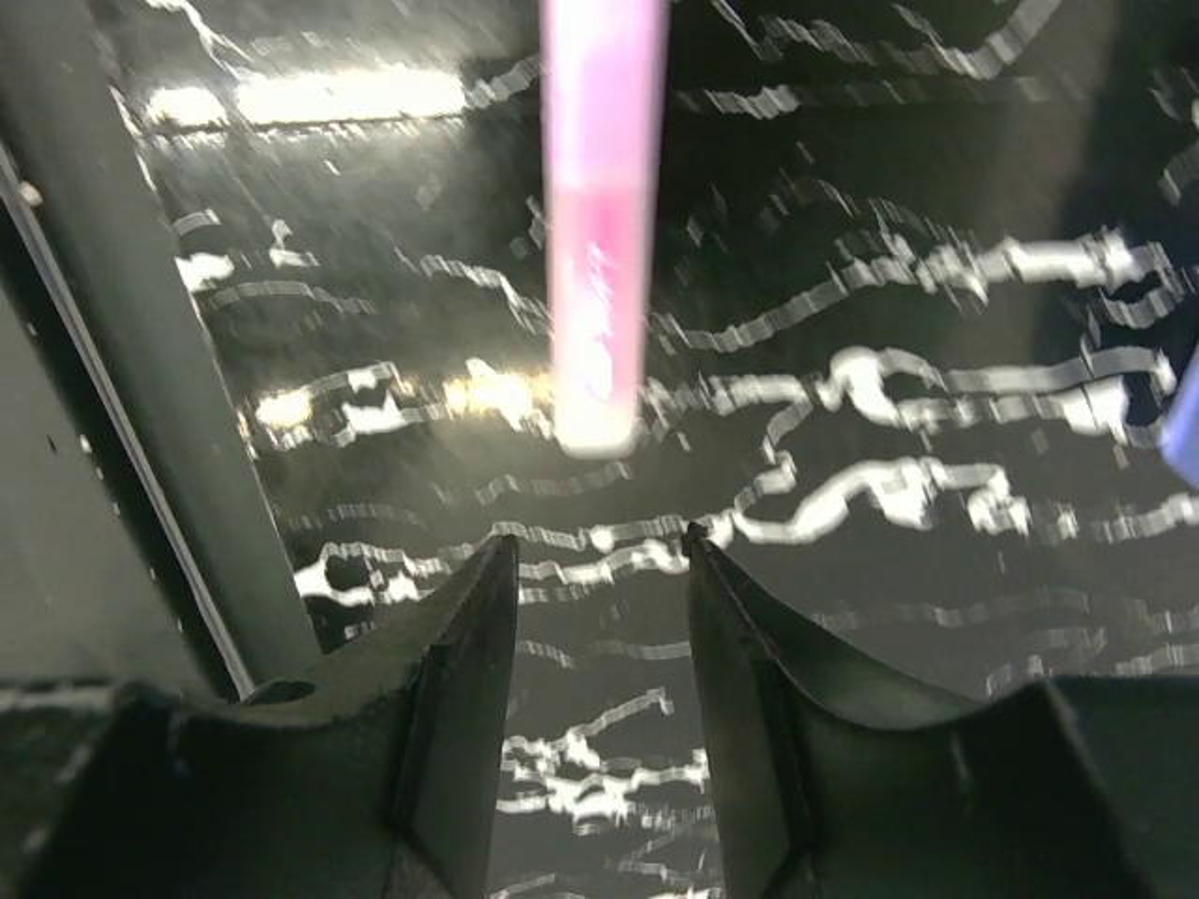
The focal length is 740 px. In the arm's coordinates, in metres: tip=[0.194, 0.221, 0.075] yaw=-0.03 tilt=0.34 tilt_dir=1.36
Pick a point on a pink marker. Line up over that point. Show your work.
Pink marker: pixel (606, 45)
Spot straight below the gripper: (586, 423)
Error right in the picture ≈ 0.005 m
Error up in the picture ≈ 0.089 m
Picture right, in the arm's axes = (cos(yaw), sin(yaw)) = (cos(-0.03), sin(-0.03)) = (1.000, -0.030)
Picture up, in the arm's axes = (-sin(yaw), cos(yaw)) = (0.030, 1.000)
Move = error right * picture right + error up * picture up = 0.005 * (1.000, -0.030) + 0.089 * (0.030, 1.000) = (0.008, 0.089) m
Goal = tip + move = (0.194, 0.221) + (0.008, 0.089) = (0.202, 0.310) m
Length of the move = sqrt(0.008^2 + 0.089^2) = 0.089 m
Lined up already (within 0.02 m)? 0.089 >= 0.02, so no
